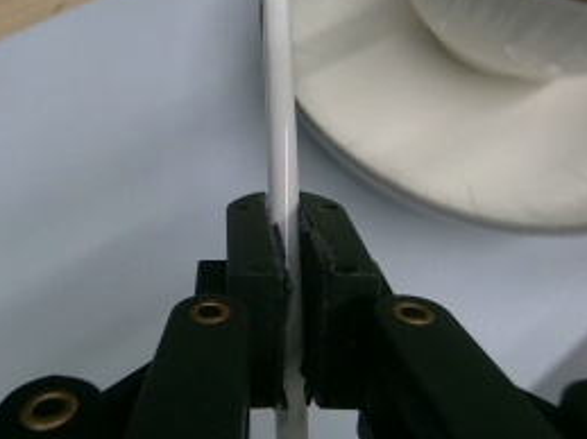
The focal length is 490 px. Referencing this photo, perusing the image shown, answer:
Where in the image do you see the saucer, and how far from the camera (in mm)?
(540,145), 211 mm

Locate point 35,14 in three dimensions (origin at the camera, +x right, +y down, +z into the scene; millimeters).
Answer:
(-132, -105, 234)

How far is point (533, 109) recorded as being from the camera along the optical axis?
21.9cm

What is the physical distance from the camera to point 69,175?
7.28 inches

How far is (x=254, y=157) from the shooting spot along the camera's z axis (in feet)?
0.65

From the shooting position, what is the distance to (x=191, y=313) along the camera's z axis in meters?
0.07

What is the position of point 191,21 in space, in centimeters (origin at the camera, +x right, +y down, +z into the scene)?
(-4.7, -9.2, 22.1)

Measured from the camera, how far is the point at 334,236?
86 mm

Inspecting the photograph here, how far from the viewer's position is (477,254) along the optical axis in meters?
0.20

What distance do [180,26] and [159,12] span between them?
0.01 meters

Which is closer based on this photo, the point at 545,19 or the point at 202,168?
the point at 545,19

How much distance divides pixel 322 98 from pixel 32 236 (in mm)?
126

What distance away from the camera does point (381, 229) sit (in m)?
0.20

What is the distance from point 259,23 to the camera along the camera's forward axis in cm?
22.5

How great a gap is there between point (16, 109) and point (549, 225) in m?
0.21

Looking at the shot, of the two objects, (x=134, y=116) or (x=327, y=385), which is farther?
(x=134, y=116)

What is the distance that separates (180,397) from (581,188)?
0.628 feet

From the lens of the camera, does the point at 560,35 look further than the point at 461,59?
No
